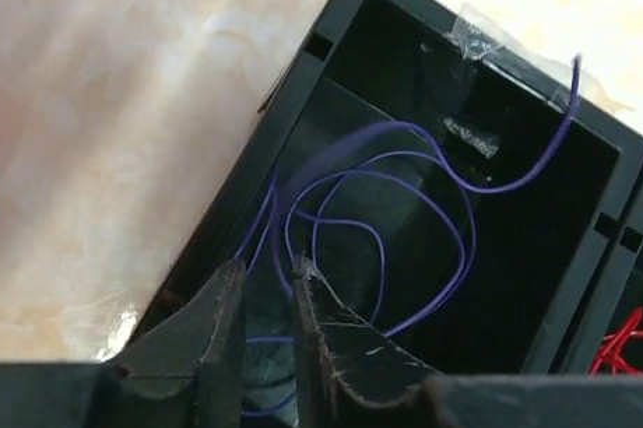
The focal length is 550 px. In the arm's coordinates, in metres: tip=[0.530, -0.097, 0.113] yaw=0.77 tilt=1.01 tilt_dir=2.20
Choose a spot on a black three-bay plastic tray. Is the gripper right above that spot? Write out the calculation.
Black three-bay plastic tray: pixel (379, 58)
Going straight down, the gripper lands at: (227, 272)
Error right in the image ≈ 0.050 m
Error up in the image ≈ 0.079 m
Image right, in the arm's axes = (cos(yaw), sin(yaw)) = (cos(0.77), sin(0.77)) = (0.718, 0.696)
Image up, in the arm's axes = (-sin(yaw), cos(yaw)) = (-0.696, 0.718)
Move = error right × image right + error up × image up = 0.050 × (0.718, 0.696) + 0.079 × (-0.696, 0.718) = (-0.019, 0.092) m
Goal = tip + move = (0.530, -0.097) + (-0.019, 0.092) = (0.511, -0.005) m
Distance to move = √((-0.019)² + 0.092²) = 0.094 m
Lined up (within 0.02 m)? 0.094 ≥ 0.02, so no
